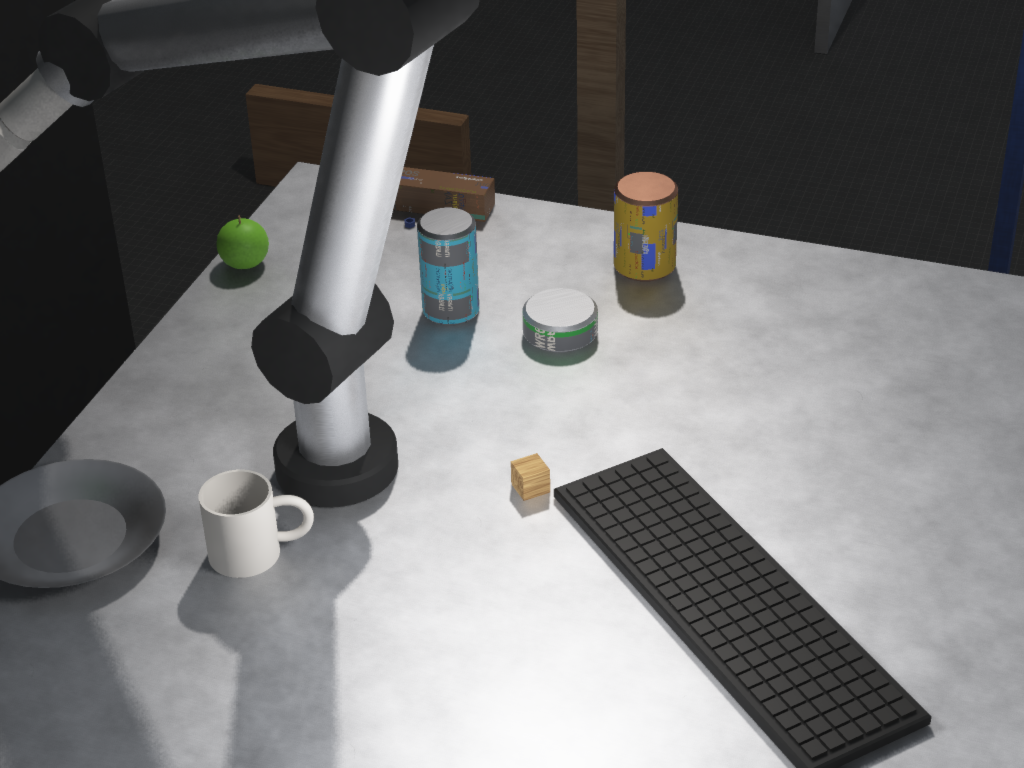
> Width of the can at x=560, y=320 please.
0.08 metres
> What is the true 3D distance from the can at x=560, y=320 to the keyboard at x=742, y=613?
0.48 metres
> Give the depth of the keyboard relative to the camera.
1.74 metres
